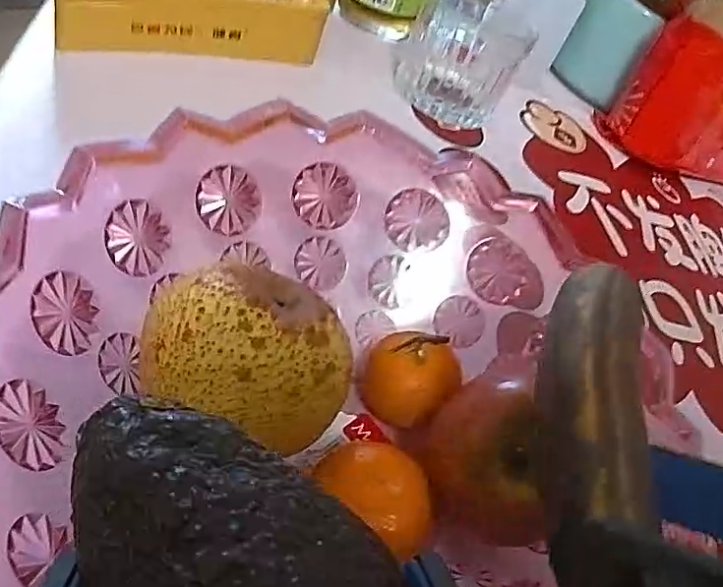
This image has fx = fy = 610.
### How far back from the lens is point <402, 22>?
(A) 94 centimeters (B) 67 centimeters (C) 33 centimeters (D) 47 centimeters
(D) 47 centimeters

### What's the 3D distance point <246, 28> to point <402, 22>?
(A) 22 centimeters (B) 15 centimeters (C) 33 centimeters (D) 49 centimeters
(B) 15 centimeters

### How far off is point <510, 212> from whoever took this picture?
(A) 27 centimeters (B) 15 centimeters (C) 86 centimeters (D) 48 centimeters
(A) 27 centimeters

